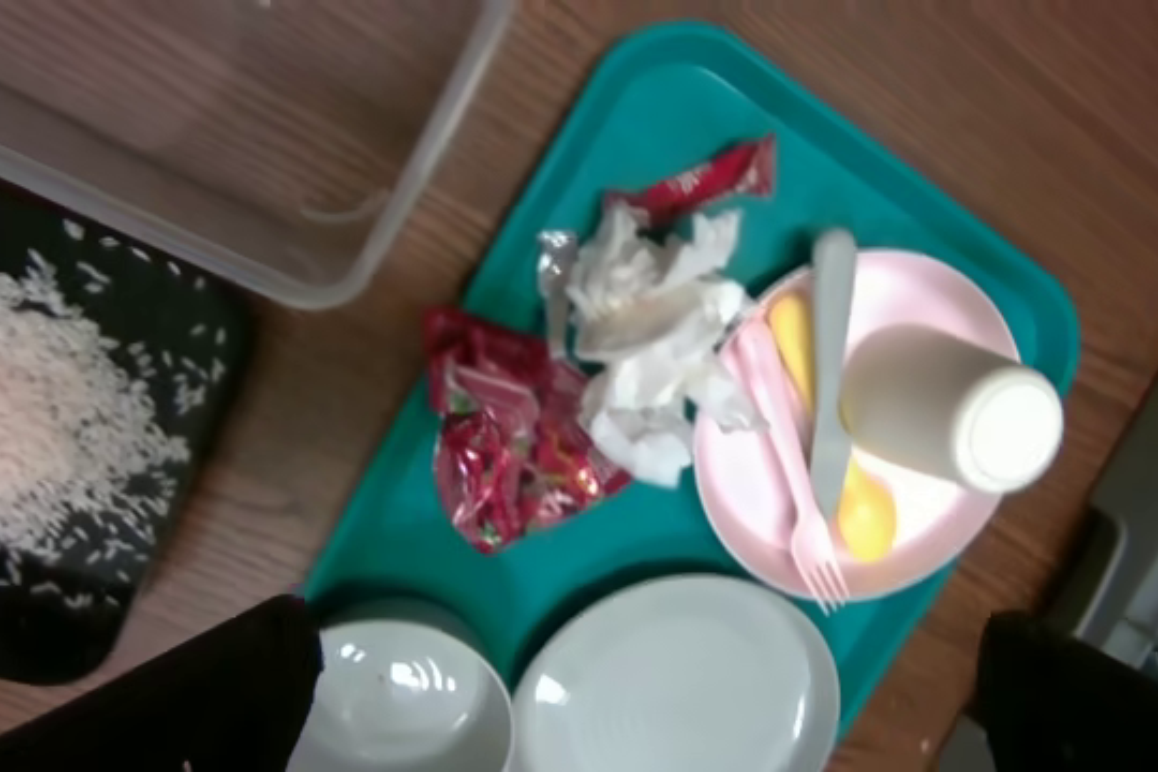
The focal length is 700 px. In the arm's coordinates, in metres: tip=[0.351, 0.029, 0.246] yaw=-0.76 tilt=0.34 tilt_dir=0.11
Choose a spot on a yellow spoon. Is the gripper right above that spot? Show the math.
Yellow spoon: at (873, 515)
Going straight down, the gripper lands at: (535, 366)
Offset right in the image ≈ 0.181 m
Offset up in the image ≈ -0.092 m
Image right, in the arm's axes = (cos(yaw), sin(yaw)) = (cos(-0.76), sin(-0.76)) = (0.725, -0.689)
Image up, in the arm's axes = (-sin(yaw), cos(yaw)) = (0.689, 0.725)
Move = offset right × image right + offset up × image up = 0.181 × (0.725, -0.689) + (-0.092) × (0.689, 0.725) = (0.068, -0.191) m
New position = tip + move = (0.351, 0.029) + (0.068, -0.191) = (0.419, -0.162) m
Length of the move = √(0.068² + (-0.191)²) = 0.203 m
Lined up (within 0.02 m)? 0.203 ≥ 0.02, so no
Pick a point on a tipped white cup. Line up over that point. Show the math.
Tipped white cup: at (948, 408)
Going straight down, the gripper lands at: (535, 366)
Offset right in the image ≈ 0.169 m
Offset up in the image ≈ -0.015 m
Image right, in the arm's axes = (cos(yaw), sin(yaw)) = (cos(-0.76), sin(-0.76)) = (0.725, -0.689)
Image up, in the arm's axes = (-sin(yaw), cos(yaw)) = (0.689, 0.725)
Move = offset right × image right + offset up × image up = 0.169 × (0.725, -0.689) + (-0.015) × (0.689, 0.725) = (0.112, -0.127) m
New position = tip + move = (0.351, 0.029) + (0.112, -0.127) = (0.463, -0.098) m
Length of the move = √(0.112² + (-0.127)²) = 0.169 m
Lined up already (within 0.02 m)? 0.169 ≥ 0.02, so no
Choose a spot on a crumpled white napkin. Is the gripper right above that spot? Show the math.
Crumpled white napkin: at (648, 333)
Going straight down, the gripper lands at: (535, 366)
Offset right in the image ≈ 0.044 m
Offset up in the image ≈ 0.017 m
Image right, in the arm's axes = (cos(yaw), sin(yaw)) = (cos(-0.76), sin(-0.76)) = (0.725, -0.689)
Image up, in the arm's axes = (-sin(yaw), cos(yaw)) = (0.689, 0.725)
Move = offset right × image right + offset up × image up = 0.044 × (0.725, -0.689) + 0.017 × (0.689, 0.725) = (0.044, -0.018) m
New position = tip + move = (0.351, 0.029) + (0.044, -0.018) = (0.395, 0.011) m
Length of the move = √(0.044² + (-0.018)²) = 0.048 m
Lined up (within 0.02 m)? 0.048 ≥ 0.02, so no
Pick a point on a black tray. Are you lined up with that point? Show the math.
Black tray: at (198, 322)
Going straight down, the gripper lands at: (535, 366)
Offset right in the image ≈ -0.144 m
Offset up in the image ≈ 0.019 m
Image right, in the arm's axes = (cos(yaw), sin(yaw)) = (cos(-0.76), sin(-0.76)) = (0.725, -0.689)
Image up, in the arm's axes = (-sin(yaw), cos(yaw)) = (0.689, 0.725)
Move = offset right × image right + offset up × image up = -0.144 × (0.725, -0.689) + 0.019 × (0.689, 0.725) = (-0.091, 0.113) m
New position = tip + move = (0.351, 0.029) + (-0.091, 0.113) = (0.260, 0.142) m
Length of the move = √((-0.091)² + 0.113²) = 0.145 m
Lined up (within 0.02 m)? 0.145 ≥ 0.02, so no
